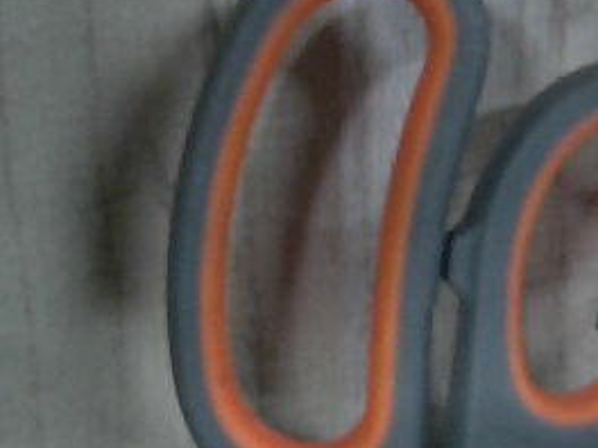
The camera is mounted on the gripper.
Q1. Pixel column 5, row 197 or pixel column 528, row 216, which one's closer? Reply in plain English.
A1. When pixel column 528, row 216 and pixel column 5, row 197 are compared by distance to the camera, the closer is pixel column 528, row 216.

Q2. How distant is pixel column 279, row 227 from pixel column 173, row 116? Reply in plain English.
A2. The direct distance between pixel column 173, row 116 and pixel column 279, row 227 works out to 0.9in.

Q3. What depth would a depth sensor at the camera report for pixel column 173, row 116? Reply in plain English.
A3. Pixel column 173, row 116 has a depth from the camera of 5.9in.

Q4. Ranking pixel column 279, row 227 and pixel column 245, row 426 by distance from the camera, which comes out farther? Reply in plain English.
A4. Comparing how far pixel column 279, row 227 and pixel column 245, row 426 are from the camera, the farther is pixel column 279, row 227.

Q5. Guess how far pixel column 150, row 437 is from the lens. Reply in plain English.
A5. The distance between the lens and pixel column 150, row 437 is 6.1in.

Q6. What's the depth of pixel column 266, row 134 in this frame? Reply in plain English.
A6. Pixel column 266, row 134 has a depth from the camera of 5.9in.

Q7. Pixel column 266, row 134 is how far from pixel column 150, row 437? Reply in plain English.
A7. The distance separating pixel column 150, row 437 and pixel column 266, row 134 is roughly 1.9in.

